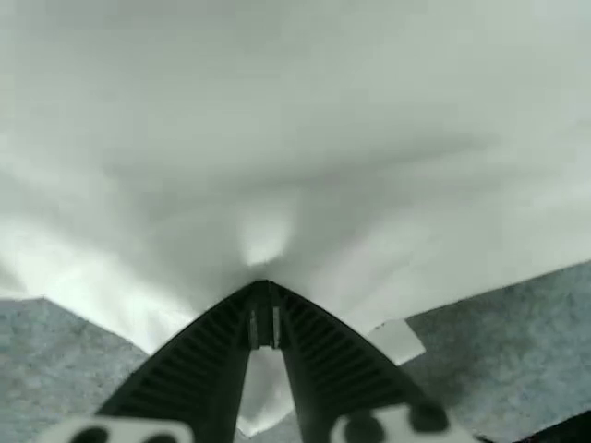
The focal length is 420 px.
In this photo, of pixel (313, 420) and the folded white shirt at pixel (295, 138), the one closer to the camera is pixel (313, 420).
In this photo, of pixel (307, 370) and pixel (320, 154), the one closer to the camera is pixel (307, 370).
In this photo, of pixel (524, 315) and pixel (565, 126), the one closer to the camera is pixel (565, 126).
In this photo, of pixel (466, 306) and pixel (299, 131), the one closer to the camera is pixel (299, 131).
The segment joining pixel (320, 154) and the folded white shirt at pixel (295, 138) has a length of 0.4 inches.
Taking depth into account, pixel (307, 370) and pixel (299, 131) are 2.6 inches apart.
